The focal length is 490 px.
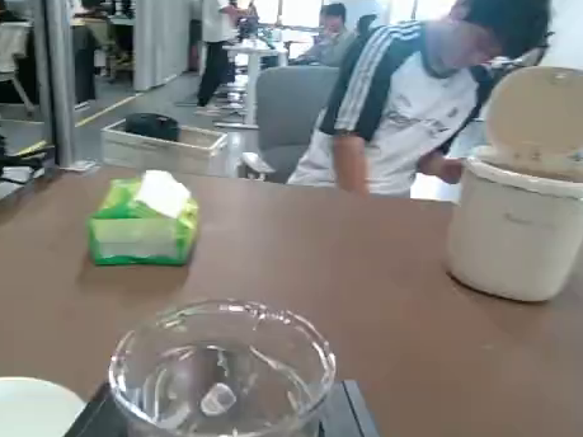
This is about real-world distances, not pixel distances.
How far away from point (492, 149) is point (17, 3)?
17.427 feet

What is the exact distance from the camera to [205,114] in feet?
17.775

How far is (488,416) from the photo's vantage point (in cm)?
36.2

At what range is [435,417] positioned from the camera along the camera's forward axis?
0.355 m

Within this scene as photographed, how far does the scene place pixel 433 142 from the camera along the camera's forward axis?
4.379 feet

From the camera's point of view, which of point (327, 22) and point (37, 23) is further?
point (327, 22)

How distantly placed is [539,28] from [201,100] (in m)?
4.912

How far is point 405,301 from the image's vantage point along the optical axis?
1.660 ft

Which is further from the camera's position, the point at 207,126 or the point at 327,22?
the point at 327,22

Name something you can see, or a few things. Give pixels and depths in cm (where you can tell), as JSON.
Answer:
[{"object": "measuring cup", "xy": [221, 417]}, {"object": "striped shirt", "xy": [410, 98], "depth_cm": 124.8}]

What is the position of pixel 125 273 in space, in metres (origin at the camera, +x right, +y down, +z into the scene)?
(-0.172, 0.057, 0.495)

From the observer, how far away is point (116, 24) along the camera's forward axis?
6149 millimetres

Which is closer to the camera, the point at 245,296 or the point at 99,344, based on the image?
the point at 99,344

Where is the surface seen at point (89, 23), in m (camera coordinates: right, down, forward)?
(-2.406, -2.321, 5.804)

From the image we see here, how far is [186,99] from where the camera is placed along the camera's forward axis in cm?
605.5

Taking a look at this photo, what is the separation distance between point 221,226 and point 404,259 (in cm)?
23.3

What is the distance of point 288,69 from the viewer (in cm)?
156.2

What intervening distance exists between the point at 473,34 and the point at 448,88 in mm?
182
